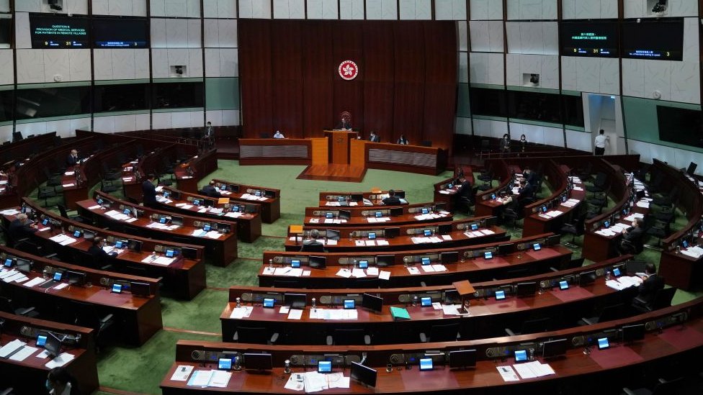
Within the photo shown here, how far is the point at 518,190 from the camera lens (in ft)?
48.5

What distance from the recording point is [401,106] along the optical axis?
68.3 ft

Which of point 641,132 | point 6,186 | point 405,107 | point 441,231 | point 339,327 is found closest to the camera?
point 339,327

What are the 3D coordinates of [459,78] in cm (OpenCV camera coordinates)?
(427, -471, 2125)

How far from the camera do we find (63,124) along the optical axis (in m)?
20.5

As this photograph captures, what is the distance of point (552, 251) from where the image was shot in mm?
9852

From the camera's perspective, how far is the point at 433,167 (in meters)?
18.6

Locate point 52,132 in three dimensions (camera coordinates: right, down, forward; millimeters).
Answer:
(-11073, -2431, 19875)

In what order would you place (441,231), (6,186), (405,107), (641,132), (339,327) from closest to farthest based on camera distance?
(339,327) → (441,231) → (6,186) → (641,132) → (405,107)

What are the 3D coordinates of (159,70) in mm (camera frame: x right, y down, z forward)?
(-7779, -5138, 21719)

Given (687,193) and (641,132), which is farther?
(641,132)

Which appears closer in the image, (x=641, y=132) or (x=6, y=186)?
(x=6, y=186)

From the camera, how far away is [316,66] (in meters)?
20.9

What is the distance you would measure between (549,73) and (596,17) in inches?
98.3

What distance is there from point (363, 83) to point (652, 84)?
9.90m

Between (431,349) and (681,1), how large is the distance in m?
14.1

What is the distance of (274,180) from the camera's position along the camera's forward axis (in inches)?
701

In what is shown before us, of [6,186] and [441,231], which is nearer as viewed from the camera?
[441,231]

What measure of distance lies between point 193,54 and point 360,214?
13.5 m

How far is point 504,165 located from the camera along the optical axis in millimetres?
17375

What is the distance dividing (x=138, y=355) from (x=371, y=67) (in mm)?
15340

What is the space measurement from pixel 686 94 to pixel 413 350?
45.3 feet

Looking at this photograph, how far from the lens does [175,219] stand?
11.4m
